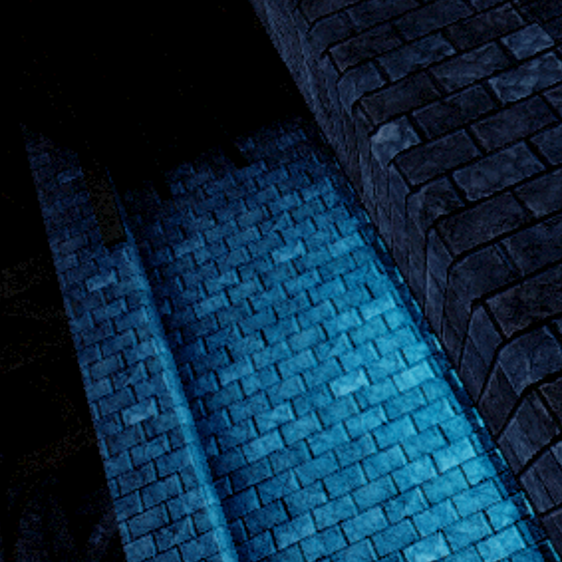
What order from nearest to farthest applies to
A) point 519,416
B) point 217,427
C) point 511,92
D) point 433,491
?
1. point 519,416
2. point 511,92
3. point 433,491
4. point 217,427

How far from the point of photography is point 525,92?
2.85m

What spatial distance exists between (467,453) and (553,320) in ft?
11.5

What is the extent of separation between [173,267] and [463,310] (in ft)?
15.2

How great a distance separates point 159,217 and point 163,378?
200cm

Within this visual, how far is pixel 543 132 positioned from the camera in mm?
2749

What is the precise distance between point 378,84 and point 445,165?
1.89 ft

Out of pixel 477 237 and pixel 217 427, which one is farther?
pixel 217 427

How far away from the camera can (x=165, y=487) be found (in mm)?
5675

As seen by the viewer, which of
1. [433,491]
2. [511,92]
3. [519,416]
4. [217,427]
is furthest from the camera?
[217,427]

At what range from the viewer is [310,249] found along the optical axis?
6694 millimetres

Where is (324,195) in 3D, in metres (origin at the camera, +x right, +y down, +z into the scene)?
(0.50, -0.95, 6.93)

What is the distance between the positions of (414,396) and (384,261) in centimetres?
141

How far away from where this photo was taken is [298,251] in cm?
671

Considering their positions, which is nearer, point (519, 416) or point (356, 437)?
point (519, 416)

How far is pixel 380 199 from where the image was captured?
3.37m

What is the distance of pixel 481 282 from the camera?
8.27ft

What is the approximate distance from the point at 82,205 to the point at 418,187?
520 centimetres

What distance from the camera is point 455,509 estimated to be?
5423mm

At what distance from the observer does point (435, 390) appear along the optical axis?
230 inches

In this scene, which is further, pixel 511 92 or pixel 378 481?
pixel 378 481

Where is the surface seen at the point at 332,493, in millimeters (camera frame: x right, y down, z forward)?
(469, 1847, 5665)

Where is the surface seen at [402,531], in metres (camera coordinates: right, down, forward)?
(1.04, 2.09, 5.43)
